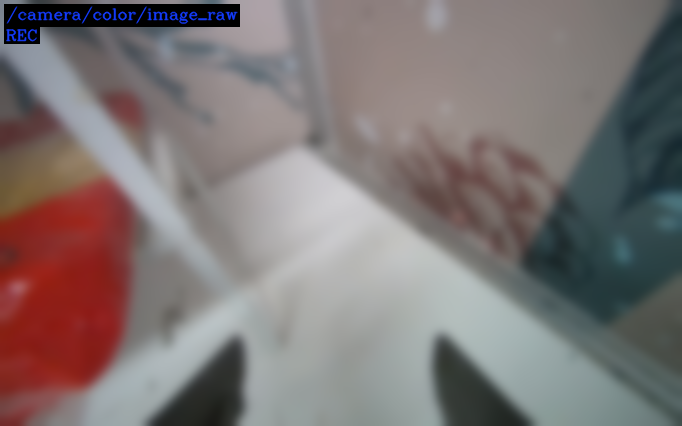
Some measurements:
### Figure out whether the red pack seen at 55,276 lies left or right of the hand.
Left

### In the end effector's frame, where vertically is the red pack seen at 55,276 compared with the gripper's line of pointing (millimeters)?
Up 41 mm

